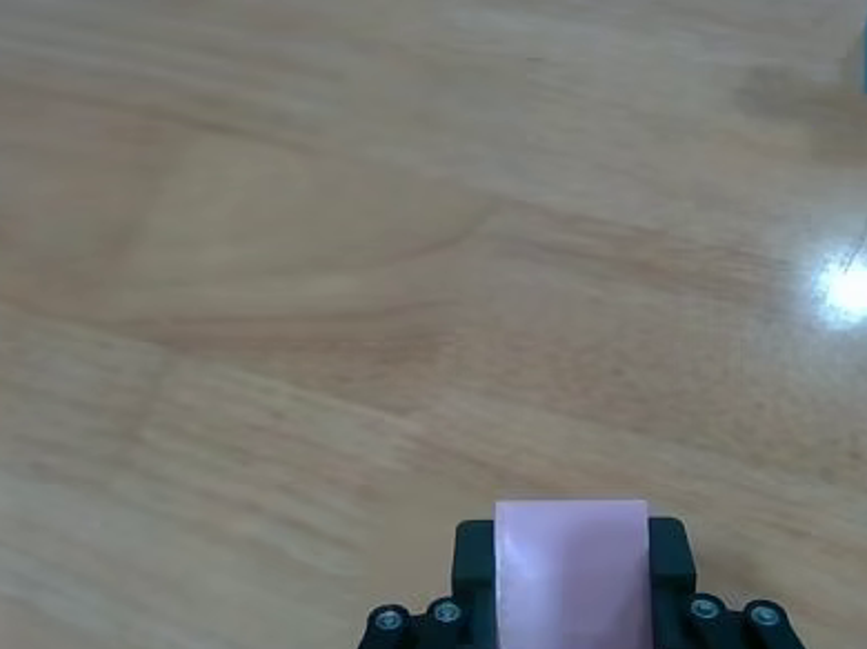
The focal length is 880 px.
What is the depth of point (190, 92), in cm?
29.9
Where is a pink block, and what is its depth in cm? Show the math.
Location: (574, 556)
Endpoints: (495, 582), (647, 578)
Size in pixels = sqrt((647 - 495)**2 + (582 - 578)**2) = 152 px
Real size ~ 2.8 cm
Depth = focal length * real size / size in pixels = 880 * 2.8 / 152 = 16.2 cm
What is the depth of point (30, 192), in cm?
28.4
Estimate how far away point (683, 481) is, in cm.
22.6
